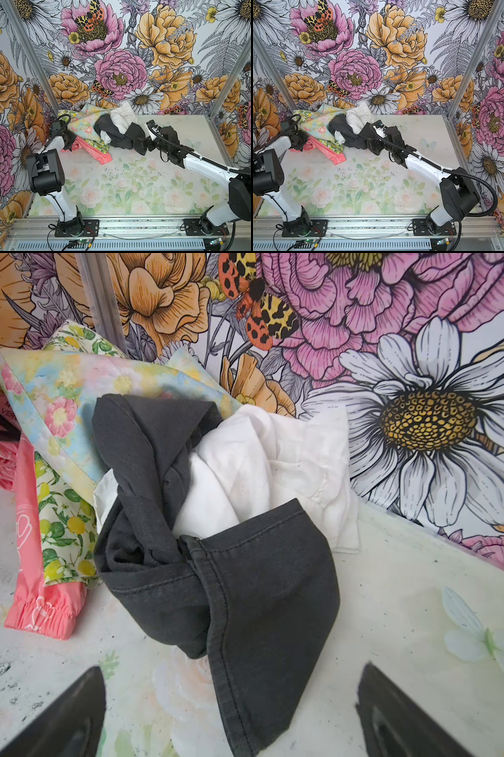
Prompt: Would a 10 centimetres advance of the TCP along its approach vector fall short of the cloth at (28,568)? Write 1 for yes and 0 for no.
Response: 1

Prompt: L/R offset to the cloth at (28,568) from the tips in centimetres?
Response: 21.7 centimetres left

